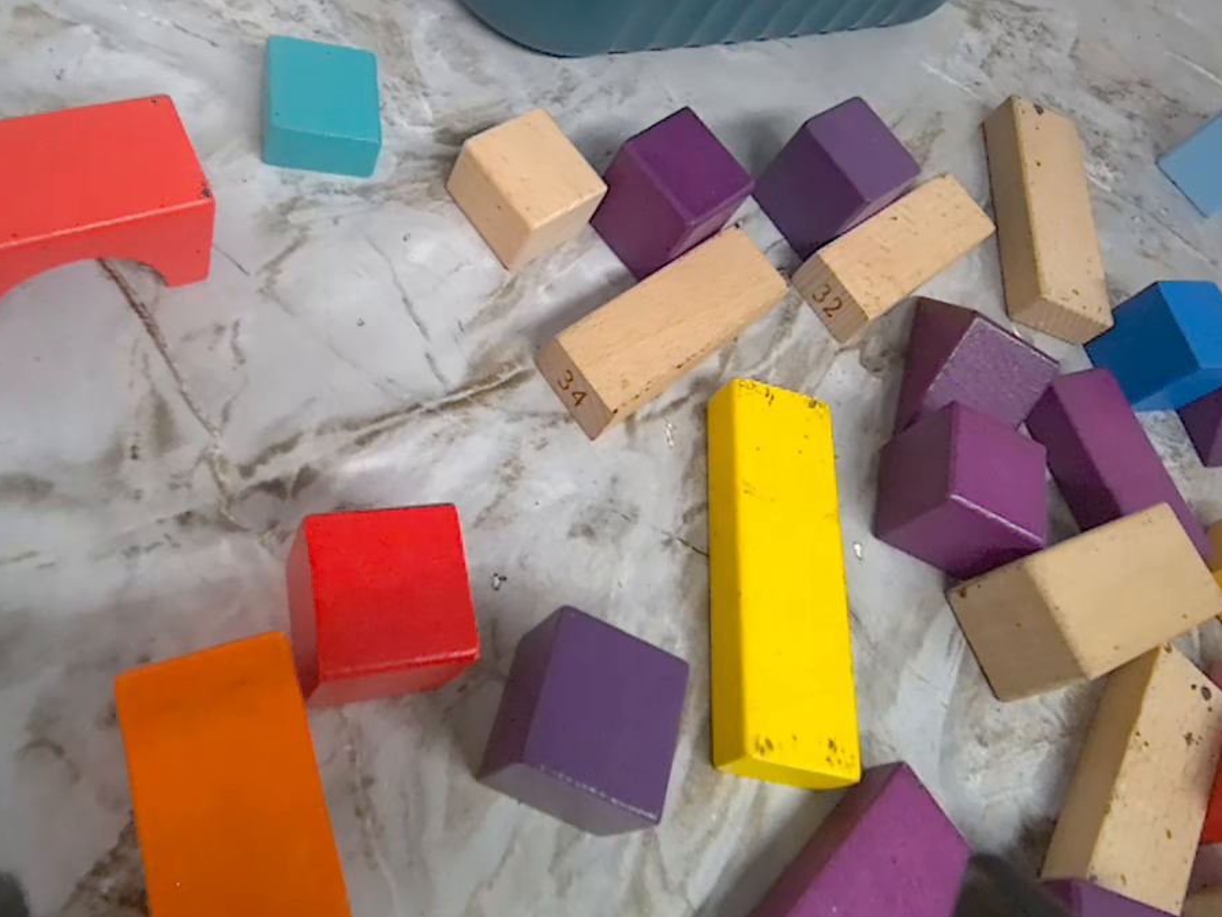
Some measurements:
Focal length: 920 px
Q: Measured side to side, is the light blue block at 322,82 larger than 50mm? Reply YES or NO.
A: NO
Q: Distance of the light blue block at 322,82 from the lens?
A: 230mm
